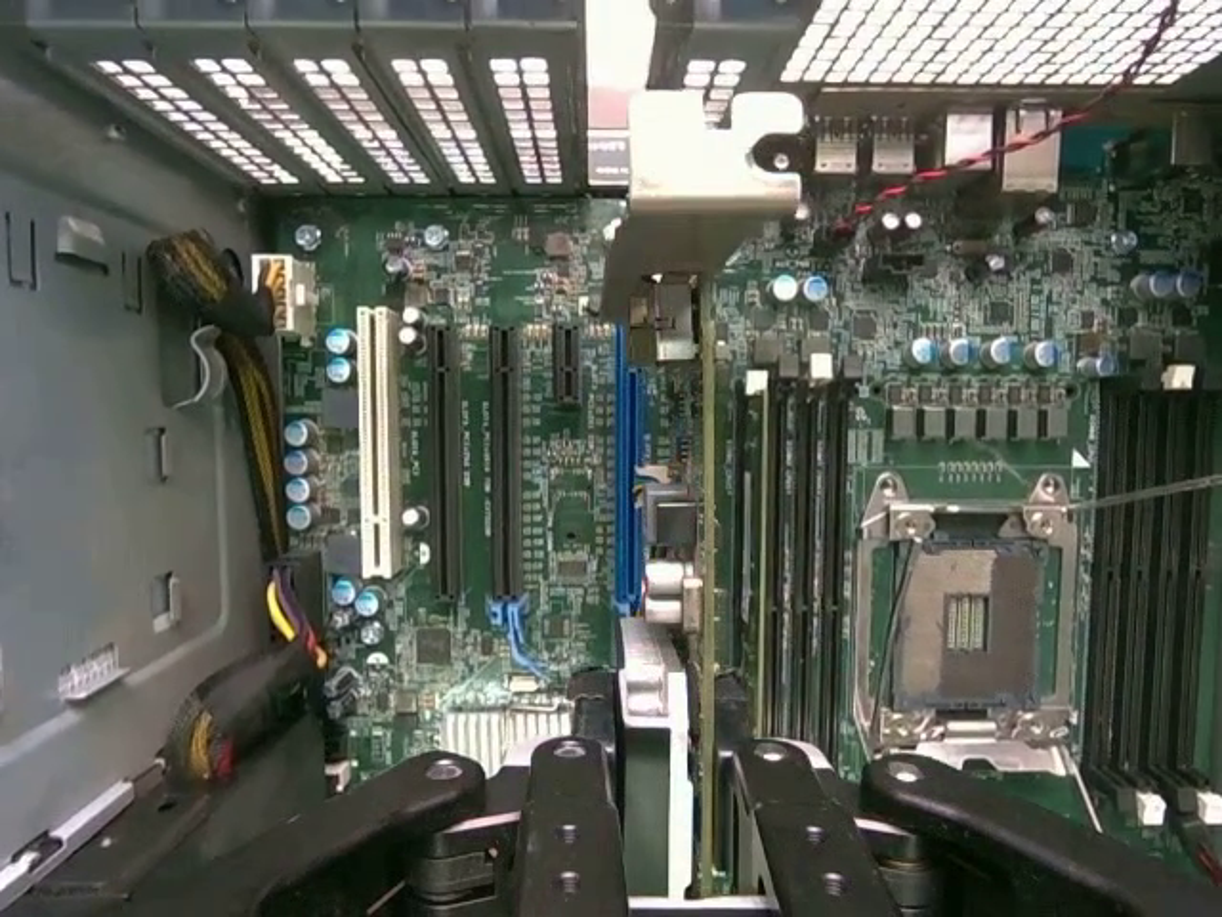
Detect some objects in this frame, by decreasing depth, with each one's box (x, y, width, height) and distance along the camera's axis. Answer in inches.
black PCIe slot: [727, 382, 27, 287]; 9.9 in
black PCIe slot: [787, 384, 30, 357]; 9.8 in
black PCIe slot: [811, 384, 39, 376]; 9.8 in
green motherboard: [275, 172, 947, 648]; 9.7 in
blue expansion slot: [615, 327, 32, 290]; 9.7 in
black PCIe slot: [489, 325, 36, 275]; 9.6 in
black PCIe slot: [428, 325, 36, 275]; 9.5 in
black RAM slot: [552, 325, 30, 82]; 9.5 in
blue cable: [506, 600, 42, 80]; 9.5 in
white PCI slot: [357, 308, 46, 271]; 9.3 in

